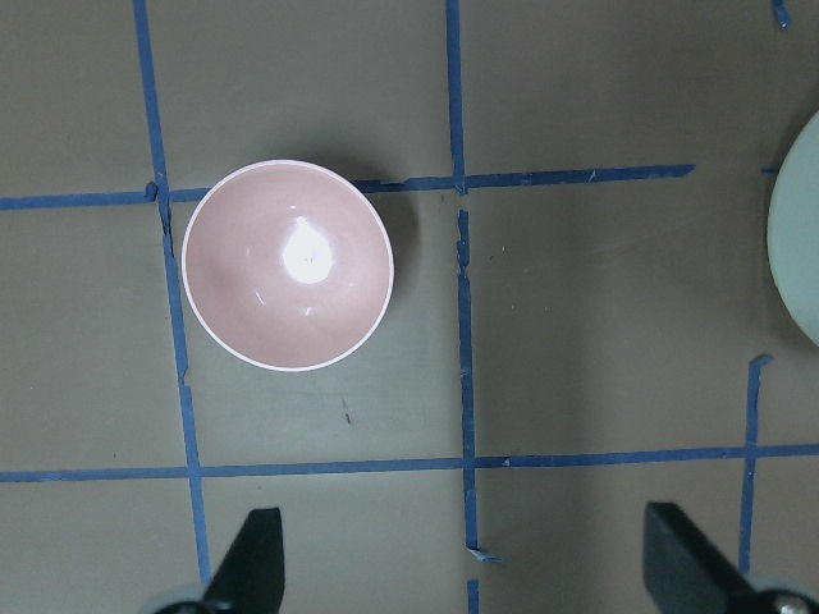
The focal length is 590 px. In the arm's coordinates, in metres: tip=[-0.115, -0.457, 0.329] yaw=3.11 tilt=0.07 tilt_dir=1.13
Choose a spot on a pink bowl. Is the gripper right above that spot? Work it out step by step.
Pink bowl: at (288, 252)
Going straight down, the gripper lands at: (439, 311)
Error right in the image ≈ -0.121 m
Error up in the image ≈ 0.050 m
Image right, in the arm's axes = (cos(yaw), sin(yaw)) = (cos(3.11), sin(3.11)) = (-1.000, 0.032)
Image up, in the arm's axes = (-sin(yaw), cos(yaw)) = (-0.032, -1.000)
Move = error right × image right + error up × image up = -0.121 × (-1.000, 0.032) + 0.050 × (-0.032, -1.000) = (0.119, -0.054) m
Goal = tip + move = (-0.115, -0.457) + (0.119, -0.054) = (0.004, -0.511) m
Distance to move = √(0.119² + (-0.054)²) = 0.131 m
Lined up (within 0.02 m)? 0.131 ≥ 0.02, so no
